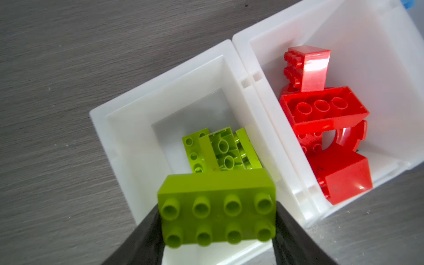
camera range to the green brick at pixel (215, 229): 3.1 in
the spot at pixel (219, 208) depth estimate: 3.0 in
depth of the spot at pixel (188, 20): 7.7 in
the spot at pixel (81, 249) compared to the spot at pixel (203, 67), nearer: the spot at pixel (203, 67)
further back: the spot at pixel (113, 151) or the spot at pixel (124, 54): the spot at pixel (124, 54)
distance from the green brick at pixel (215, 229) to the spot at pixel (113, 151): 3.5 in
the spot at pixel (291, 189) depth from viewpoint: 4.3 in
